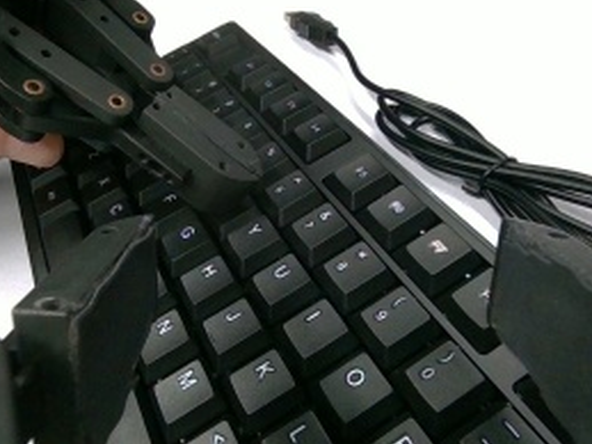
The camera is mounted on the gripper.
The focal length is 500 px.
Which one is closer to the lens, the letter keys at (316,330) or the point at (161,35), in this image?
Comparing the letter keys at (316,330) and the point at (161,35), the smaller distance from the camera belongs to the letter keys at (316,330).
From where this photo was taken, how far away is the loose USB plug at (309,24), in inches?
Along the camera's viewing axis, the loose USB plug at (309,24) is 9.9 in out.
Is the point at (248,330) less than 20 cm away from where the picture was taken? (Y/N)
Y
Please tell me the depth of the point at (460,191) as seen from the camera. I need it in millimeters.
Relative to the camera, the point at (460,191) sits at a depth of 180 mm.
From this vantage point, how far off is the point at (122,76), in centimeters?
The range from the camera to the point at (122,76) is 16.0 cm.
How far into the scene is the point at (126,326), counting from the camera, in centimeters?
The z-distance from the camera to the point at (126,326) is 7.6 cm.
